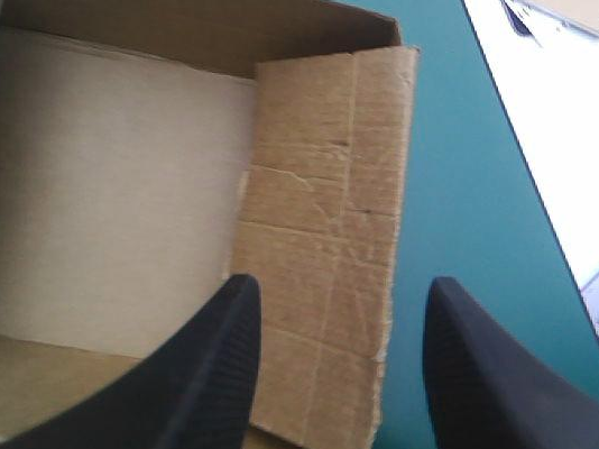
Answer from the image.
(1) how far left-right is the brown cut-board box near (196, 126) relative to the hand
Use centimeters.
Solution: 9 centimeters left
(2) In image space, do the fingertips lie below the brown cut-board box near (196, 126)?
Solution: yes
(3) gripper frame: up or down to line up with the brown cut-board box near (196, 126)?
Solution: down
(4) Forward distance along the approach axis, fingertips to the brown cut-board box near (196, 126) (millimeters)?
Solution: ~221 millimeters
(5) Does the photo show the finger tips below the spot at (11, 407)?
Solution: no
